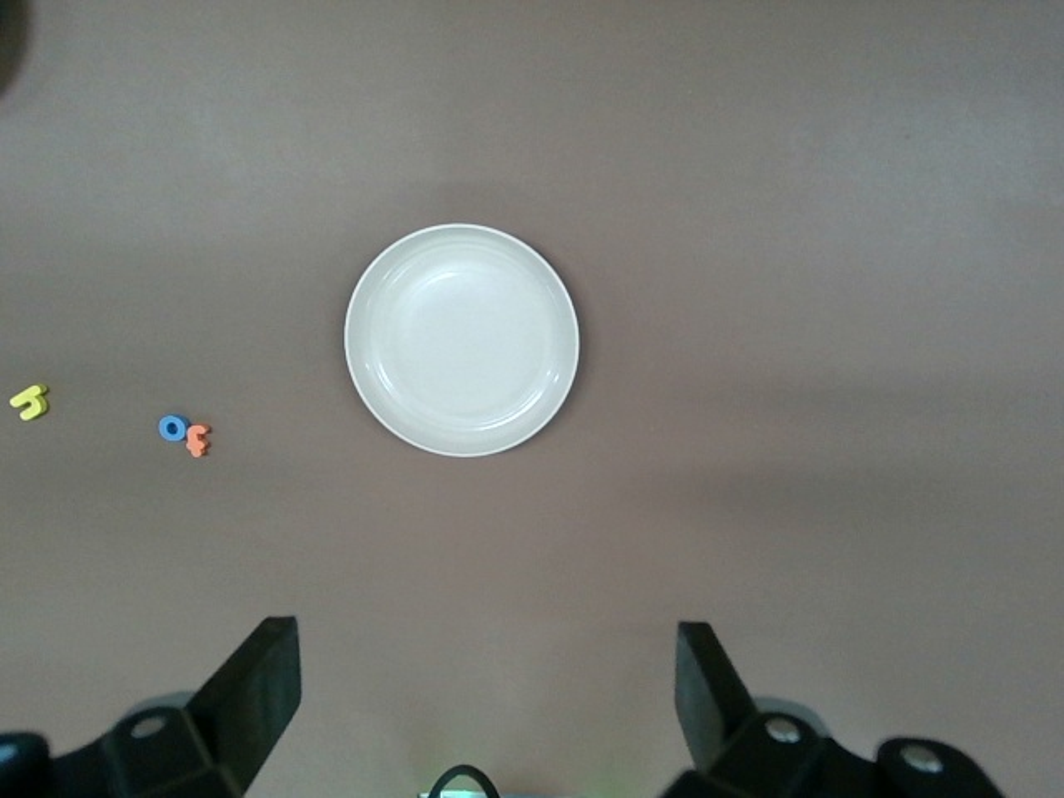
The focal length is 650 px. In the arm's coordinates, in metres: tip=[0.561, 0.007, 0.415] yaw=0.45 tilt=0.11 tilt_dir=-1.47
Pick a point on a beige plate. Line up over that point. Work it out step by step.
Beige plate: at (463, 338)
Going straight down, the gripper lands at: (536, 366)
Error right in the image ≈ -0.064 m
Error up in the image ≈ 0.026 m
Image right, in the arm's axes = (cos(yaw), sin(yaw)) = (cos(0.45), sin(0.45)) = (0.900, 0.435)
Image up, in the arm's axes = (-sin(yaw), cos(yaw)) = (-0.435, 0.900)
Move = error right × image right + error up × image up = -0.064 × (0.900, 0.435) + 0.026 × (-0.435, 0.900) = (-0.069, -0.004) m
New position = tip + move = (0.561, 0.007) + (-0.069, -0.004) = (0.492, 0.003) m
Length of the move = √((-0.069)² + (-0.004)²) = 0.069 m
Lined up already (within 0.02 m)? 0.069 ≥ 0.02, so no
